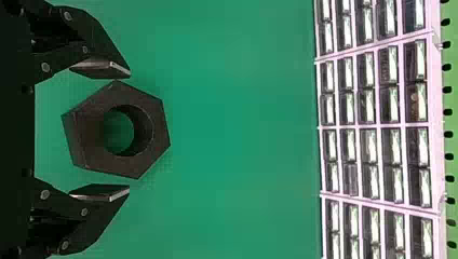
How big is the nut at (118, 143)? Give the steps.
Real size ≈ 8.5 cm
Edge pixels: (106, 86), (126, 176)
Size in pixels = sqrt((126 - 106)^2 + (176 - 86)^2) = 92 px
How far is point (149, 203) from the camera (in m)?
0.29
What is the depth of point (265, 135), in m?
0.44
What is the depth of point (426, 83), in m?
0.42
